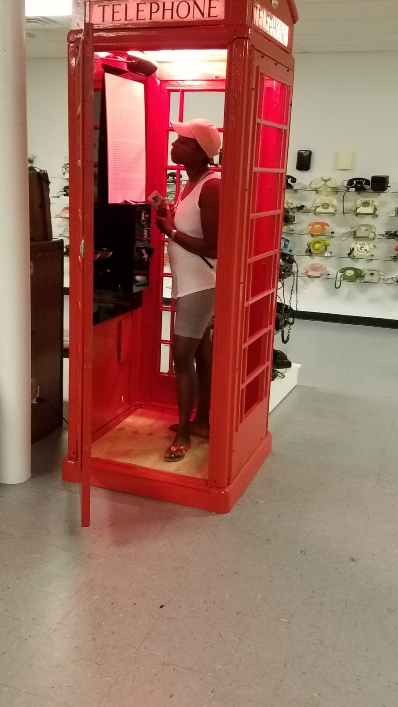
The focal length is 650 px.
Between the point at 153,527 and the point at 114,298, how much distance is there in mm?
1299

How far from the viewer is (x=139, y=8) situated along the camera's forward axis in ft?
8.83

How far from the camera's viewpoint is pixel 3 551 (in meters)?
2.68

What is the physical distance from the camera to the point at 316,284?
7532mm

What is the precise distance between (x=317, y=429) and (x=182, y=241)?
1.69 metres

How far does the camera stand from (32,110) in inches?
325

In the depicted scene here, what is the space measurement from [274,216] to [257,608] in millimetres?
1881

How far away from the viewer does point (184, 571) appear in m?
2.62

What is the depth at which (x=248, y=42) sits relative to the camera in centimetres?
256

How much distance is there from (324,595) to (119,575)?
799 mm

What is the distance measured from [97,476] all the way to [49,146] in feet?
20.4

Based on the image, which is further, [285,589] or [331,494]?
[331,494]

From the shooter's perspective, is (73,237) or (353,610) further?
(73,237)

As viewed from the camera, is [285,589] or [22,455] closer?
[285,589]

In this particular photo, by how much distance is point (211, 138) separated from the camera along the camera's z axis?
3.08 m

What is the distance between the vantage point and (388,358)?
6.00 m

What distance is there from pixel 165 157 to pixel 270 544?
2.17 m

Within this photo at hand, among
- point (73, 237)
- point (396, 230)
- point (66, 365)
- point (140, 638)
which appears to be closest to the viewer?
point (140, 638)

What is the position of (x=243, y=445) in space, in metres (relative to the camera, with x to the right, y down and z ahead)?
(0.22, 0.46, 3.26)

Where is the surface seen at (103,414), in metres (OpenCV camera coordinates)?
(-0.54, 0.35, 3.65)

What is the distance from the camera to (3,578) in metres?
2.51

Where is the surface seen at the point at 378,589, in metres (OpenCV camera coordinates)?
(0.71, 0.93, 2.59)

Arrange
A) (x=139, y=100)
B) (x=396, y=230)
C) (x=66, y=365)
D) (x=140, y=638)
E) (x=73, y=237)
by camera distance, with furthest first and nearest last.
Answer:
(x=396, y=230), (x=66, y=365), (x=139, y=100), (x=73, y=237), (x=140, y=638)
